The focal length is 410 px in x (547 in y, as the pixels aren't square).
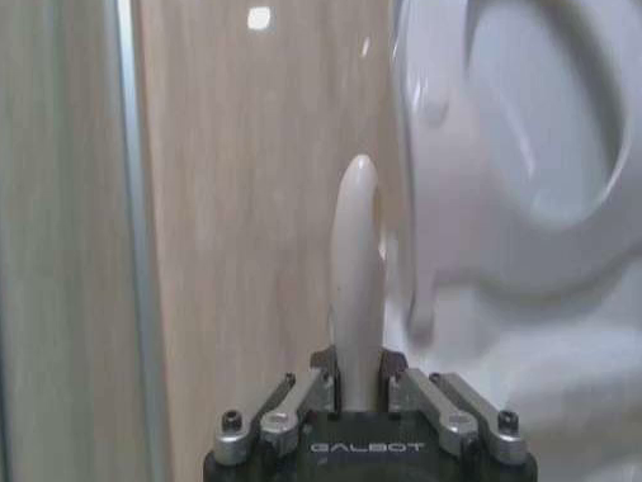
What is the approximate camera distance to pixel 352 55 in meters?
0.812

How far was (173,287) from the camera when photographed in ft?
2.437

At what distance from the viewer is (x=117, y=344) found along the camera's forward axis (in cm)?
68.4

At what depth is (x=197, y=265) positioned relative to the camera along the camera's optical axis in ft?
2.461

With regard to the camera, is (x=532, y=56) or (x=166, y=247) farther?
(x=166, y=247)

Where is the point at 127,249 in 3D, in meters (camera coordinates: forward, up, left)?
(0.694, -0.010, 0.321)

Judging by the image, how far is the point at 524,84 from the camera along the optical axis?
567 mm

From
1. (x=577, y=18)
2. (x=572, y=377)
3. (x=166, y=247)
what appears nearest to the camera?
(x=572, y=377)

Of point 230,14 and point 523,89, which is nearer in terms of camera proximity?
point 523,89

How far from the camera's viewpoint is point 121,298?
26.88 inches

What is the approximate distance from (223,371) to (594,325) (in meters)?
0.570

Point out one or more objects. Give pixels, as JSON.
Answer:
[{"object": "toilet brush", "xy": [355, 275]}]

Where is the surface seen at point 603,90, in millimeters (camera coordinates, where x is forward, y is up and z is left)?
(536, 154, -384)

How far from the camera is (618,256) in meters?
0.451

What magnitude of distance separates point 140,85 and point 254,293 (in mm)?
350

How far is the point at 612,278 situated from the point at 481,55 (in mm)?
279

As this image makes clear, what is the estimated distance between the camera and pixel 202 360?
735 millimetres

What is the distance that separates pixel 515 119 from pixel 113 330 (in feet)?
2.183
